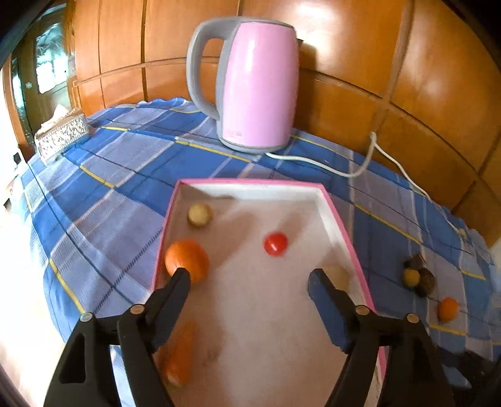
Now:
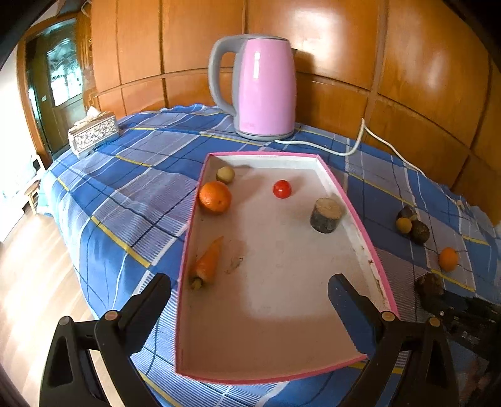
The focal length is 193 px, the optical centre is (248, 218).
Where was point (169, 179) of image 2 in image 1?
[131, 213]
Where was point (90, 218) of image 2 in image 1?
[48, 260]
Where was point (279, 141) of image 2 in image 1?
[271, 155]
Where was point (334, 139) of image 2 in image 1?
[336, 152]
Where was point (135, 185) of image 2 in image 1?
[94, 217]
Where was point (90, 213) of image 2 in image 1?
[48, 252]
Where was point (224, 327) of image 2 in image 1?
out of view
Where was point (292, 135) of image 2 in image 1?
[287, 146]
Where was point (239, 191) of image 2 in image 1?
[218, 240]
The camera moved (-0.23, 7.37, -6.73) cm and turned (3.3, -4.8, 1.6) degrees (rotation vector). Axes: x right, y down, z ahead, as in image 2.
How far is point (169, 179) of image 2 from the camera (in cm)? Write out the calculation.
Match in image 1: (131, 213)
Lens distortion: too large to triangulate
Estimated depth ≈ 29.6 cm
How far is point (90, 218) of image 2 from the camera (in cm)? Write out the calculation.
Match in image 1: (48, 260)
Lens distortion: too large to triangulate
Estimated depth ≈ 23.4 cm
